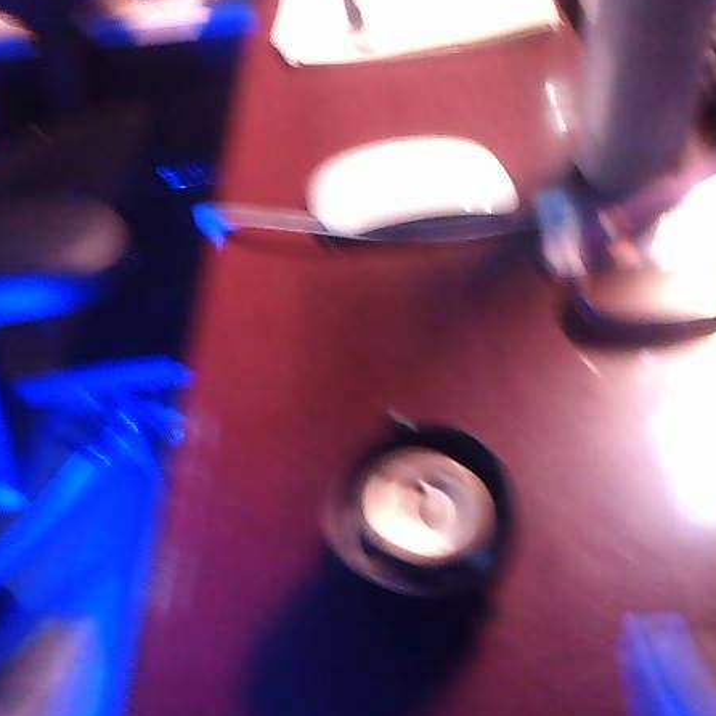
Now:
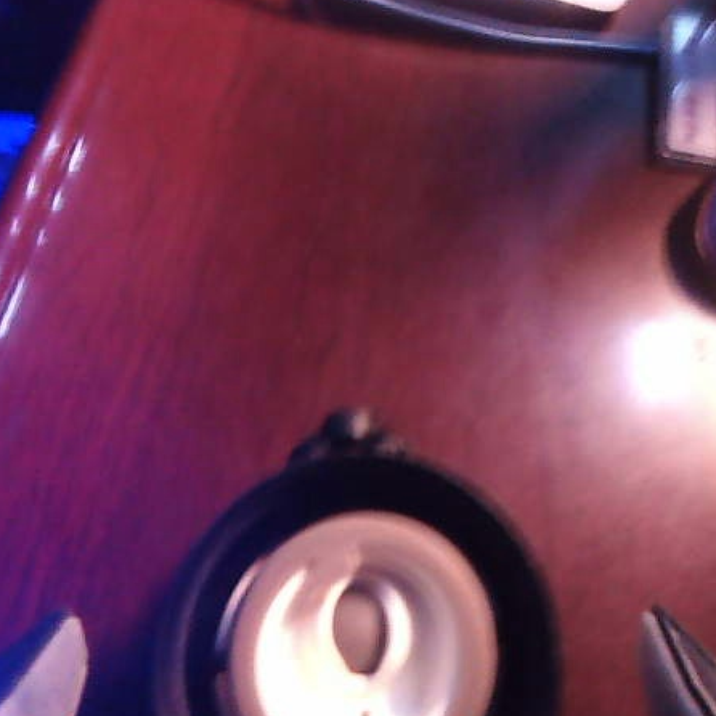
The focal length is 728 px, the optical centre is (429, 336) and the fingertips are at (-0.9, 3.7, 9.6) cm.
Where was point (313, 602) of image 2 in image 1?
[405, 497]
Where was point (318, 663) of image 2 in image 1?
[414, 522]
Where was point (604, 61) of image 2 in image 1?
[511, 240]
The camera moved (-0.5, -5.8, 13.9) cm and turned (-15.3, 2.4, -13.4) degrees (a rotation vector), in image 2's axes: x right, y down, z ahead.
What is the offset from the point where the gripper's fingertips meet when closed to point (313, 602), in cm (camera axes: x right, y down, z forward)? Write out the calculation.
Match in image 1: (405, 497)
Lens distortion: small
Corrected for the turn = (405, 497) rotated by (15.3, -2.4, 13.4) degrees = (362, 289)
Disparity in y = 289 - 602 = -313 px
Pixels from centre = 289 - 336 = -47 px
Depth = (focal length × move down - pixels from centre × move ahead) / disparity = (728 × (-5.8) - (-47) × 13.9) / (-313) = (-4222.4 - (-653.3)) / (-313) = -3569.1 / (-313) = 11.4 cm
Right of the camera = (x - centre x) × depth / focal length = (313 - 429) × 11.4 / 728 = -1.8 cm
Down from the camera = (y - centre y) × depth / focal length = (602 - 336) × 11.4 / 728 = 4.2 cm
Offset = (right, down, depth) - fingertips = (-1.8, 4.2, 11.4) - (-0.9, 3.7, 9.6) = (-0.9, 0.5, 1.8) cm
Would the fingertips close on that exact spot? maybe
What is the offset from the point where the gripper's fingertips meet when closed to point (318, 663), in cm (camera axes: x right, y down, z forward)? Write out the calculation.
Match in image 1: (414, 522)
Lens distortion: small
Corrected for the turn = (414, 522) rotated by (15.3, -2.4, 13.4) degrees = (365, 314)
Disparity in y = 314 - 663 = -349 px
Pixels from centre = 314 - 336 = -22 px
Depth = (focal length × move down - pixels from centre × move ahead) / disparity = (728 × (-5.8) - (-22) × 13.9) / (-349) = (-4222.4 - (-305.8)) / (-349) = -3916.6 / (-349) = 11.2 cm
Right of the camera = (x - centre x) × depth / focal length = (318 - 429) × 11.2 / 728 = -1.7 cm
Down from the camera = (y - centre y) × depth / focal length = (663 - 336) × 11.2 / 728 = 5.0 cm
Offset = (right, down, depth) - fingertips = (-1.7, 5.0, 11.2) - (-0.9, 3.7, 9.6) = (-0.8, 1.3, 1.6) cm
Would the fingertips close on that exact spot? no
